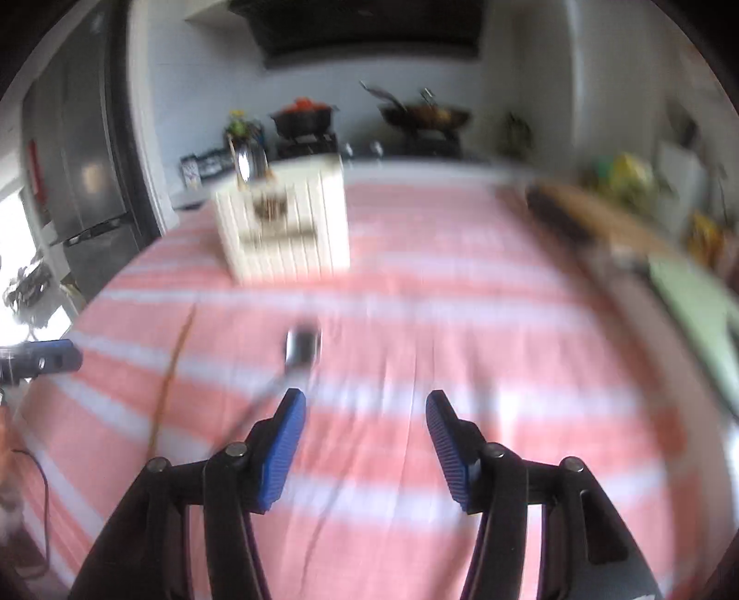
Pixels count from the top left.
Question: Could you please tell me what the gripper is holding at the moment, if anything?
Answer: Nothing, it is empty

Question: What distance is the holder seen at (287, 226) from the camera at?
Answer: Depth: 0.301 metres.

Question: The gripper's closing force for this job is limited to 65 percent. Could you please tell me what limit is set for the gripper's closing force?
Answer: The closing force is limited to 65 percent.

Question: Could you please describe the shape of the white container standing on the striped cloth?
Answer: It is boxy, with upright ribbed sides.

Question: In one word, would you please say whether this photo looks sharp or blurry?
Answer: Blurry

Question: depth from camera for the blurred spoon seen at (300, 346)
Answer: About 0.246 metres from the camera.

